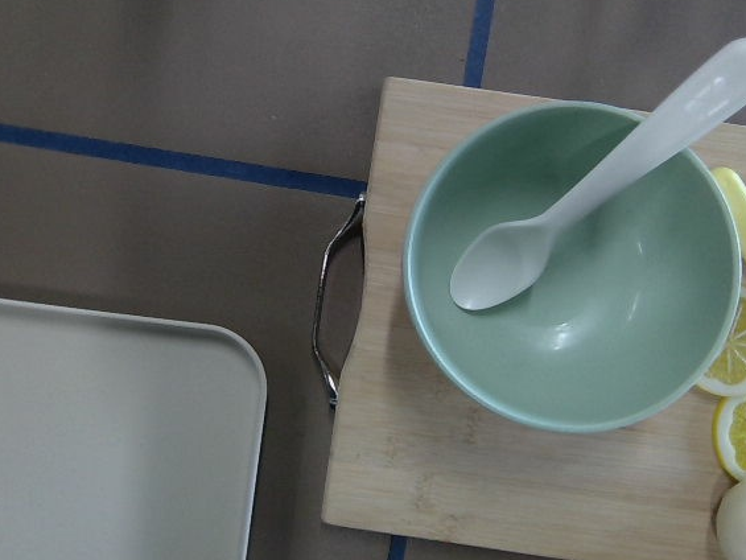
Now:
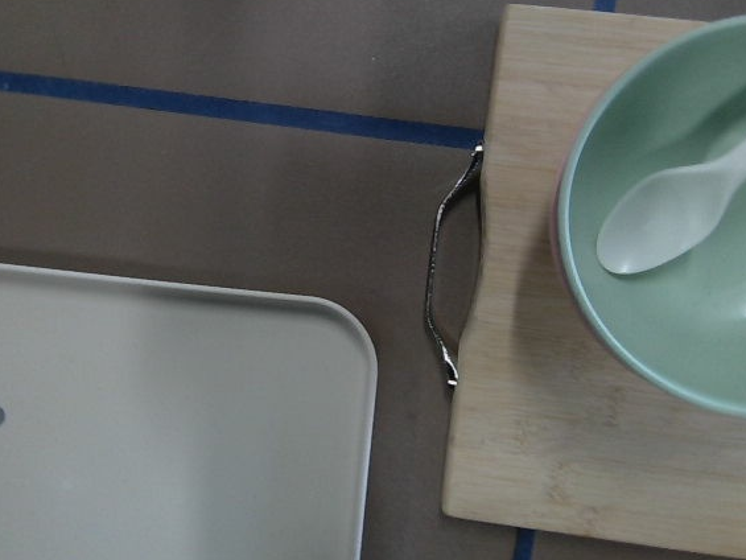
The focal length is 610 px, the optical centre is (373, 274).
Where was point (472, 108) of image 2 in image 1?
[361, 164]
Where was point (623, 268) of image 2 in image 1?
[468, 305]
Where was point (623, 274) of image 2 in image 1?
[472, 309]
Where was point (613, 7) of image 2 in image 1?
[479, 82]
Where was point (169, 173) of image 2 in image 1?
[87, 210]
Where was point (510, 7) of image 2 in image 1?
[389, 79]
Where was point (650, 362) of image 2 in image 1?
[480, 384]
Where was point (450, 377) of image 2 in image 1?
[332, 398]
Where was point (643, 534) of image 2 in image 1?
[497, 539]
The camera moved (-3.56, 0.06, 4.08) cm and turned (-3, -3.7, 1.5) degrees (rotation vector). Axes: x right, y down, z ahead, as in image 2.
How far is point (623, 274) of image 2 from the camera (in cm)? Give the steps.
In image 1: (472, 309)
Lens distortion: small
With the camera's turn undone = (472, 309) rotated by (3, 3.7, -1.5) degrees = (513, 274)
Disparity in x = 513 - 623 = -110 px
Pixels from centre = 513 - 373 = 140 px
Depth = (focal length * move right - pixels from centre * move ahead) / disparity = (610 * (-3.56) - 140 * 4.08) / (-110) = (-2171.6 - 571.2) / (-110) = -2742.8 / (-110) = 24.9 cm
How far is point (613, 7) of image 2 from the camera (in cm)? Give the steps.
In image 1: (479, 82)
Lens distortion: small
With the camera's turn undone = (479, 82) rotated by (3, 3.7, -1.5) degrees = (517, 40)
Disparity in x = 517 - 613 = -96 px
Pixels from centre = 517 - 373 = 144 px
Depth = (focal length * move right - pixels from centre * move ahead) / disparity = (610 * (-3.56) - 144 * 4.08) / (-96) = (-2171.6 - 587.52) / (-96) = -2759.12 / (-96) = 28.7 cm
